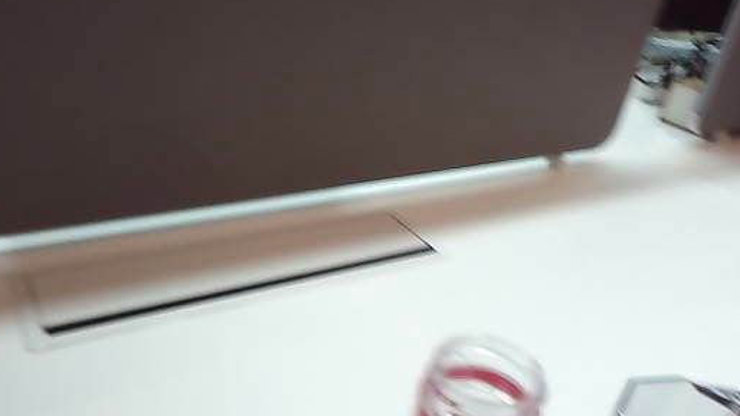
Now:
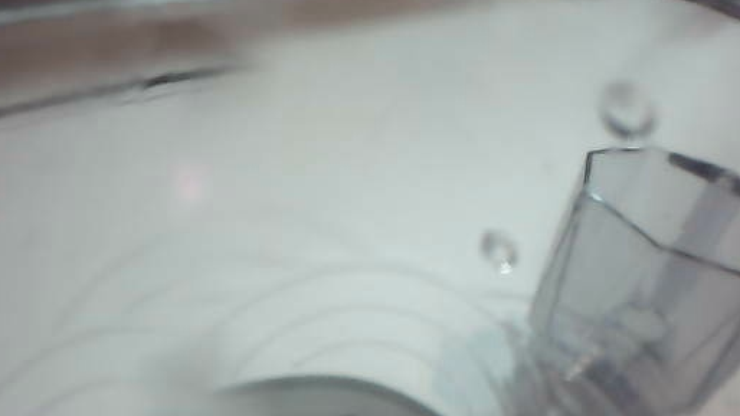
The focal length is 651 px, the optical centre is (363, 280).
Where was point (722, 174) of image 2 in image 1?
[732, 403]
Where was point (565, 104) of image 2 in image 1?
[692, 295]
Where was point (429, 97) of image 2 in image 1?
[571, 283]
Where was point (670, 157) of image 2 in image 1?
[698, 389]
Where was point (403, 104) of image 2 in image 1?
[547, 289]
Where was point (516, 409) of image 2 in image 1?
out of view
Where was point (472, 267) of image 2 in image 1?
out of view
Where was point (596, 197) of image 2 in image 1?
out of view
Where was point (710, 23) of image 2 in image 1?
out of view
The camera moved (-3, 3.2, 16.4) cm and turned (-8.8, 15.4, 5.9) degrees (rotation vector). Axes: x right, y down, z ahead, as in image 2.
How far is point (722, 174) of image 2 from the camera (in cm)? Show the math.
Same point in image 1: (732, 403)
Lens distortion: small
With the camera's turn undone = (732, 403) rotated by (8.8, -15.4, -5.9) degrees = (528, 268)
Parallax in x = 528 − 722 = -194 px
Pixels from centre = 528 − 363 = 165 px
Depth = (focal length × move right − pixels from centre × move ahead) / parallax = (651 × (-3) − 165 × 16.4) / (-194) = (-1953 − 2706) / (-194) = -4659 / (-194) = 24.0 cm
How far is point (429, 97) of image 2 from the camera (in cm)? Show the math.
Same point in image 1: (571, 283)
Lens distortion: small
With the camera's turn undone = (571, 283) rotated by (8.8, -15.4, -5.9) degrees = (385, 172)
Parallax in y = 172 − 97 = 75 px
Pixels from centre = 172 − 280 = -108 px
Depth = (focal length × move down − pixels from centre × move ahead) / parallax = (651 × 3.2 − (-108) × 16.4) / 75 = (2083.2 − (-1771.2)) / 75 = 3854.4 / 75 = 51.4 cm
